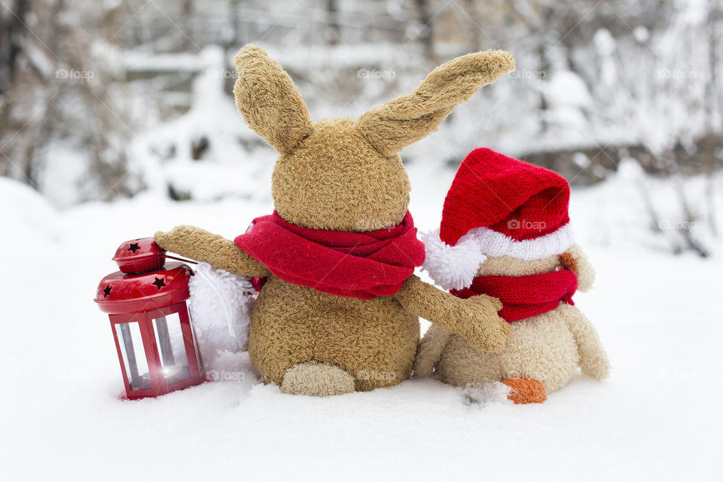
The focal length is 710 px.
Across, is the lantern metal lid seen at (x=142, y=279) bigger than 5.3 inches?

No.

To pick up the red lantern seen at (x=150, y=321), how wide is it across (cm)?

~7.2 centimeters.

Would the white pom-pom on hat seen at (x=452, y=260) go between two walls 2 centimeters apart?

No.

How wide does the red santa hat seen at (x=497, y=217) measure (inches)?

~4.2 inches.

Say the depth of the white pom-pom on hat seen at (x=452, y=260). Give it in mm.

~647 millimeters.

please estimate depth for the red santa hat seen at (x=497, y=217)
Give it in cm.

~64.1 centimeters.

